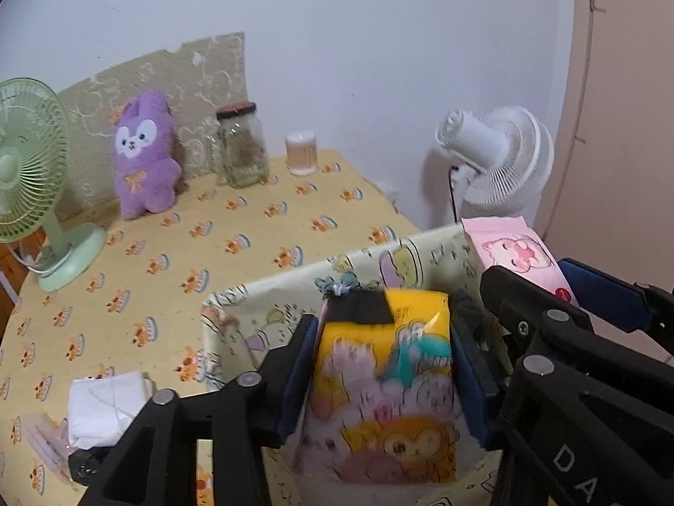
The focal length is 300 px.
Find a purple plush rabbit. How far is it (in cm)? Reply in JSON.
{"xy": [143, 156], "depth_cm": 37.3}
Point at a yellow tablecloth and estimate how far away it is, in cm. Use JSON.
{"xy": [259, 215], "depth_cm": 41.2}
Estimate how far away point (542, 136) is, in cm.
56.9
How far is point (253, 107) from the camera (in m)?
0.430
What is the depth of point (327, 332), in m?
0.099
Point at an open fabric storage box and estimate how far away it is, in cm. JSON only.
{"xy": [259, 309], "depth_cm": 16.9}
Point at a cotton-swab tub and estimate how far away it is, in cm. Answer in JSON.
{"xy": [301, 154], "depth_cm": 50.4}
